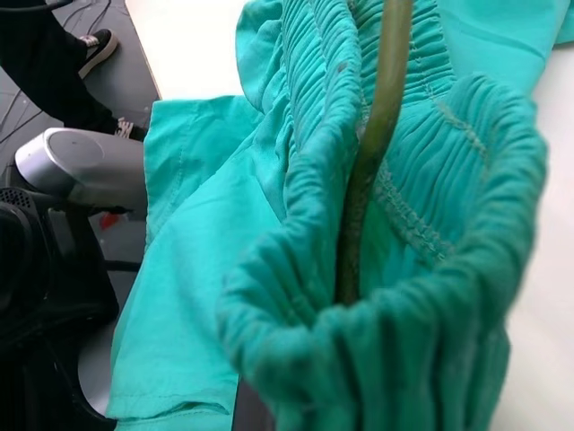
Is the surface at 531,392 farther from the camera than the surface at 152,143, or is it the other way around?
Depth comparison of the surface at 531,392 and the surface at 152,143: the farther is the surface at 152,143.

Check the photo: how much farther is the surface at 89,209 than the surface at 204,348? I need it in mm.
Behind the surface at 204,348, at a greater camera distance, sits the surface at 89,209, by 273 millimetres.

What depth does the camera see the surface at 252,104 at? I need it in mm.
The camera is separated from the surface at 252,104 by 181 millimetres.

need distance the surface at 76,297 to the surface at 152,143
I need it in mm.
The surface at 76,297 and the surface at 152,143 sit about 181 millimetres from each other.

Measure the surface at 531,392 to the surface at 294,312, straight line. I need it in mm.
The distance separating the surface at 531,392 and the surface at 294,312 is roughly 145 millimetres.

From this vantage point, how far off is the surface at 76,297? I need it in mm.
The distance from the camera to the surface at 76,297 is 290 millimetres.

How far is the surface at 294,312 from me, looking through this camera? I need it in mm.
Looking through the camera, the surface at 294,312 is about 68 millimetres away.

